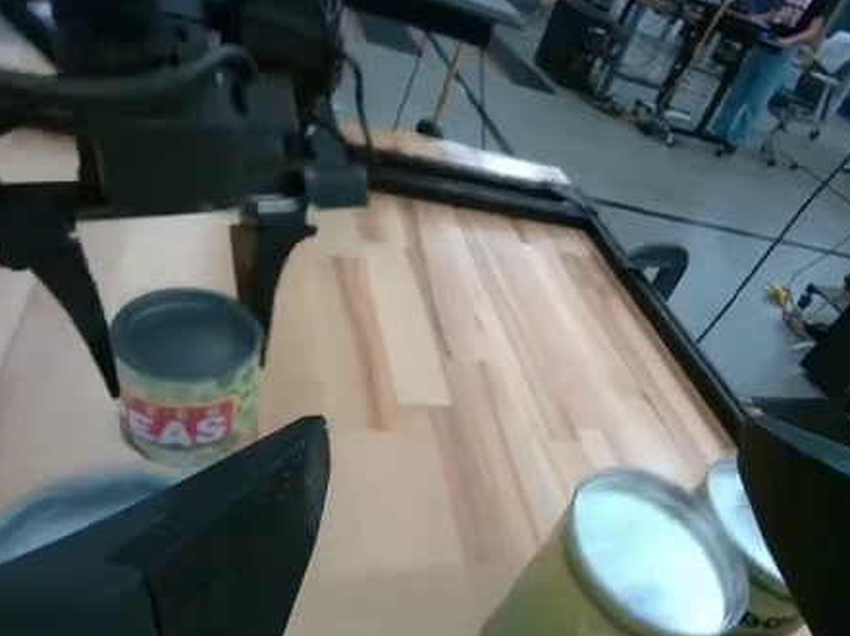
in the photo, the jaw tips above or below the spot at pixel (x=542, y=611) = above
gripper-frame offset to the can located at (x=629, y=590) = 3.5 centimeters right, 9.2 centimeters down, 6.2 centimeters forward
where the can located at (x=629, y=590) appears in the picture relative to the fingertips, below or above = below
